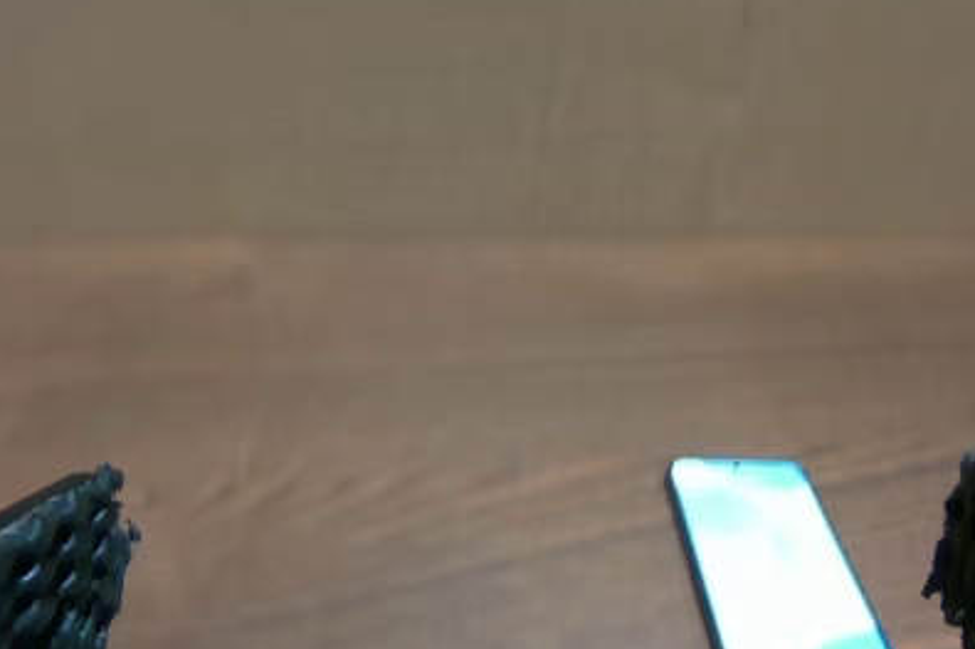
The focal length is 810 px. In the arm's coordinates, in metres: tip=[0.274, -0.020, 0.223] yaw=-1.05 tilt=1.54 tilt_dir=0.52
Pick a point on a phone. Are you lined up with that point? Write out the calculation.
Phone: at (793, 625)
Spot straight below the gripper: below the picture
Offset right in the picture ~ 0.149 m
Offset up in the picture ~ 0.159 m
Picture right, in the arm's axes = (cos(yaw), sin(yaw)) = (cos(-1.05), sin(-1.05)) = (0.498, -0.867)
Picture up, in the arm's axes = (-sin(yaw), cos(yaw)) = (0.867, 0.498)
Move = offset right * picture right + offset up * picture up = 0.149 * (0.498, -0.867) + 0.159 * (0.867, 0.498) = (0.212, -0.050) m
New position = tip + move = (0.274, -0.020) + (0.212, -0.050) = (0.486, -0.070) m
Length of the move = sqrt(0.212**2 + (-0.050)**2) = 0.218 m
Lined up (within 0.02 m)? 0.218 >= 0.02, so no
